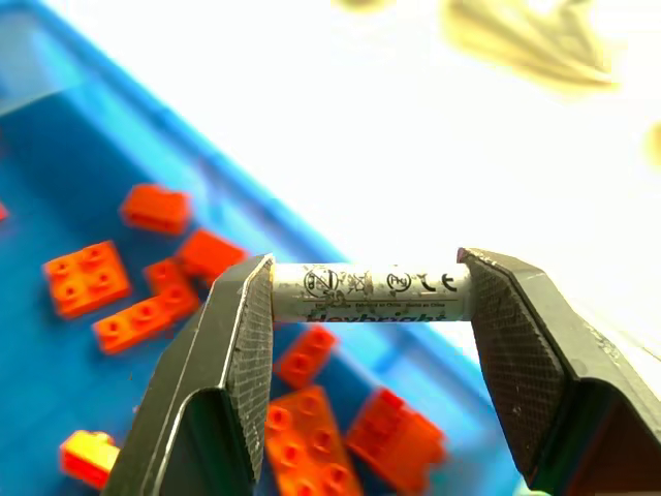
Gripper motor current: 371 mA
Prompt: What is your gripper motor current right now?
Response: My gripper motor current is 371 mA.

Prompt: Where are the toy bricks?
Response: In the blue bin.

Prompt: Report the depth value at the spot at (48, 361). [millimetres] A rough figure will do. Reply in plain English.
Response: The camera's distance to the spot at (48, 361) comes out to 182 millimetres.

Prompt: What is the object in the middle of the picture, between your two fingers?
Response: It's a cylindrical battery with a pale label and dark printing.

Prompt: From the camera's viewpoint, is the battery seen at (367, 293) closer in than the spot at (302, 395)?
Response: Yes

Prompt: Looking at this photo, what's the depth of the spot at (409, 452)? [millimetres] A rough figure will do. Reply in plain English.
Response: Seen from the camera, the spot at (409, 452) lies at a depth of 165 millimetres.

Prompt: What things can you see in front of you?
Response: I can see a battery held in my gripper, a blue bin with orange-red toy bricks in it, and some blurry yellowish items on a white surface.

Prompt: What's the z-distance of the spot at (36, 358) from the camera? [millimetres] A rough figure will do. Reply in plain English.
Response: The scene depth at the spot at (36, 358) is 182 millimetres.

